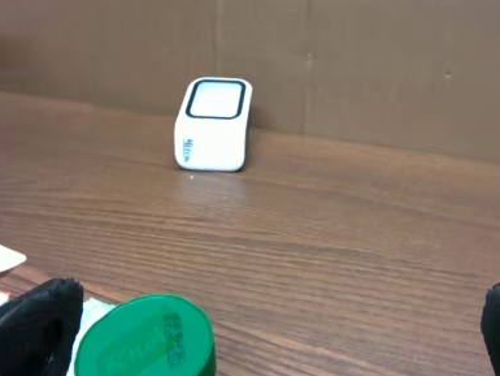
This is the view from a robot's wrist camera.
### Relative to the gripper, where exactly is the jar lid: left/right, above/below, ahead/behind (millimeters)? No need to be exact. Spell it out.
sixty-six millimetres left, then one hundred three millimetres down, then seventy-six millimetres forward

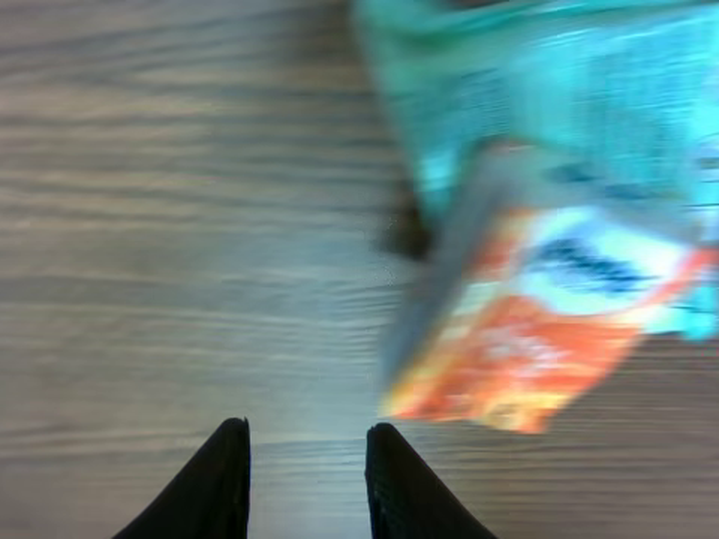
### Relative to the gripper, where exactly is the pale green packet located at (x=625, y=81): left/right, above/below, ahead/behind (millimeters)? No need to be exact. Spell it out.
sixty-two millimetres right, then sixty-five millimetres up, then thirty-one millimetres forward

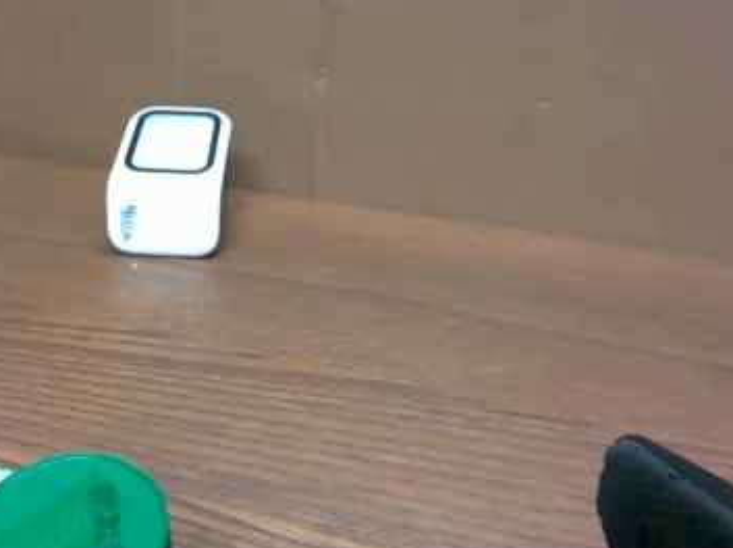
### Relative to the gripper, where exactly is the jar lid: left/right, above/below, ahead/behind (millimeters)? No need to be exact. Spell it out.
sixty-six millimetres left, then one hundred three millimetres down, then seventy-six millimetres forward

